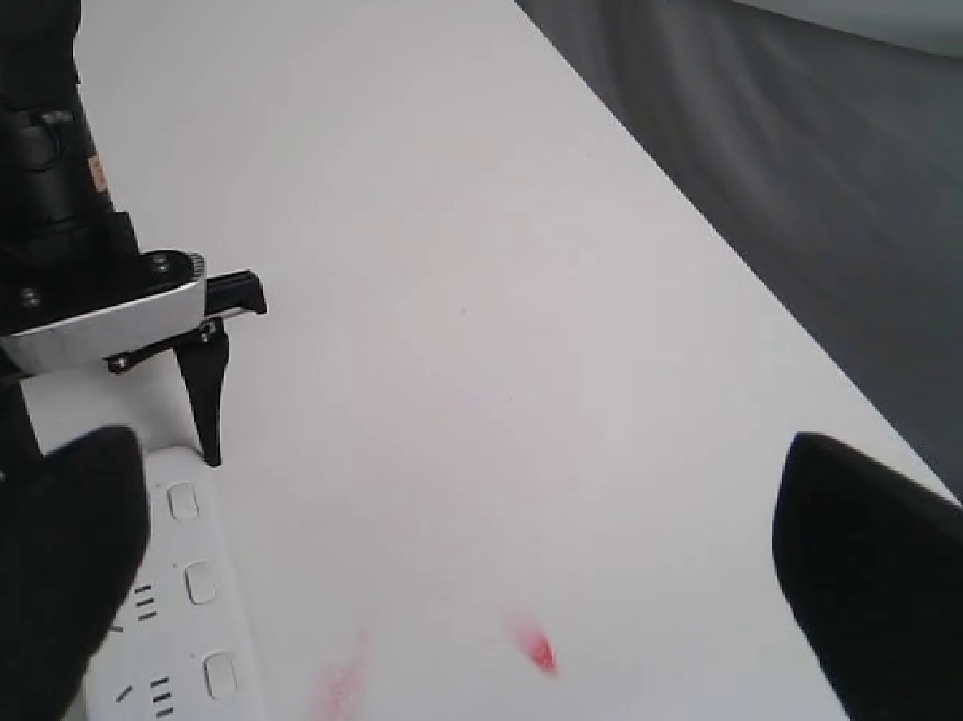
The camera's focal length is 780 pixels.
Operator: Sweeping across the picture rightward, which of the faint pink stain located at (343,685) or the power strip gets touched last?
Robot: The faint pink stain.
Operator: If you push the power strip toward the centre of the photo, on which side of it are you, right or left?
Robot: Left.
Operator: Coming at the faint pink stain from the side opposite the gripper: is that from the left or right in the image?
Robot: Left.
